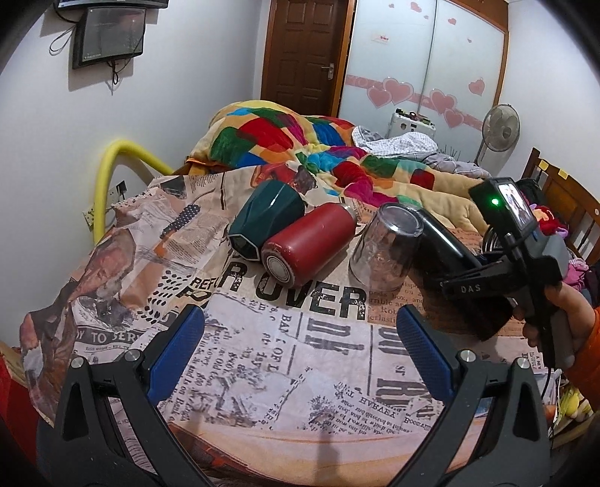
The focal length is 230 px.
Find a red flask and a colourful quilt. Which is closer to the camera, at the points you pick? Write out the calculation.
Red flask: pixel (294, 254), depth ≈ 21.9 cm
Colourful quilt: pixel (261, 134), depth ≈ 62.9 cm
Comparison: 21.9 < 62.9
Closer to the camera: red flask
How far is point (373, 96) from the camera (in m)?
1.684
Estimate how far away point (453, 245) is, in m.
0.234
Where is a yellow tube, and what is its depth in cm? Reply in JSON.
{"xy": [122, 146], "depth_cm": 82.4}
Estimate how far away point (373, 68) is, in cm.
152.1
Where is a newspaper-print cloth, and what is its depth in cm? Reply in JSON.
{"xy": [299, 386], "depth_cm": 17.4}
